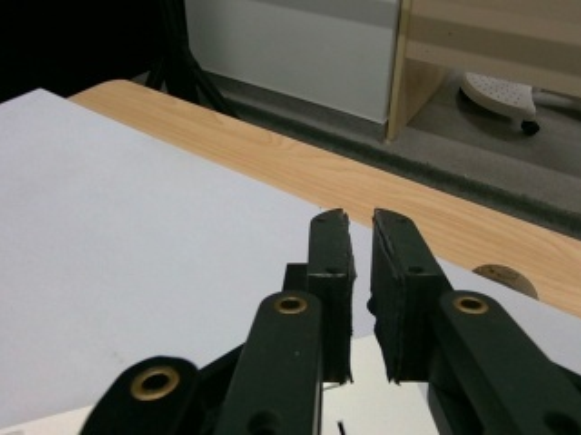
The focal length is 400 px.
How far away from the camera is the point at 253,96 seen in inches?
68.79

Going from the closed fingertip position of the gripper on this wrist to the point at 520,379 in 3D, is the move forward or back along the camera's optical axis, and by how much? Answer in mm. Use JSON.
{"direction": "back", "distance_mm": 62}

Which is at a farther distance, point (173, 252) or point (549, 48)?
point (549, 48)

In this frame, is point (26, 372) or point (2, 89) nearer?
point (26, 372)

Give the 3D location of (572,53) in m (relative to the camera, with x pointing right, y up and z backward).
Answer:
(0.773, 0.451, -1.012)

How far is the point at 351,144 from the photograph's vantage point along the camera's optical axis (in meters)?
1.51

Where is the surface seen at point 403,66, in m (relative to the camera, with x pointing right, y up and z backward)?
(0.387, 0.516, -1.311)

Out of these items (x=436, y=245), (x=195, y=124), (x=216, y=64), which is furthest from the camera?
(x=216, y=64)

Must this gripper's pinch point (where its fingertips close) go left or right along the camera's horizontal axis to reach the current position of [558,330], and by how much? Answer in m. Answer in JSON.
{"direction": "right", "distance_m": 0.145}

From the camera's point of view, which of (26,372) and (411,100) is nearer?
(26,372)

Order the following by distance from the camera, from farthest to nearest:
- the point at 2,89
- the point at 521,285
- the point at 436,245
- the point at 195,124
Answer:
the point at 2,89 > the point at 195,124 > the point at 436,245 > the point at 521,285

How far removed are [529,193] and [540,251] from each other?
1129 mm

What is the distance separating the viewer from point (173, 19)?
1.28 m

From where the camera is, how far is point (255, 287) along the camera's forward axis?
266mm

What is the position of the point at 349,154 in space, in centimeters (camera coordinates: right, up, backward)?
(22.1, 23.2, -145.0)

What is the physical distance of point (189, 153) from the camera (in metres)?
0.39

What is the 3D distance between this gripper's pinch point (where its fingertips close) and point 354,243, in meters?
0.18

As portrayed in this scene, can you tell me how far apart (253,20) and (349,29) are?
408mm

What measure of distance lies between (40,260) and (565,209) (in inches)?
54.53

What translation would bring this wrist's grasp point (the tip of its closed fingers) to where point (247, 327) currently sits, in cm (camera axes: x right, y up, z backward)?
(-4.4, -5.9, -13.3)

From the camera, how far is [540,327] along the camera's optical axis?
229 millimetres

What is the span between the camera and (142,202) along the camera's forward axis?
1.104 feet

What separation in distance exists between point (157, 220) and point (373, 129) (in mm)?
1298

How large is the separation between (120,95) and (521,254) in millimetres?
501

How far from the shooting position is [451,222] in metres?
0.33

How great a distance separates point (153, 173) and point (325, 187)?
0.515ft

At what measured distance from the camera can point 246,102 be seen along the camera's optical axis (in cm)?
176.3
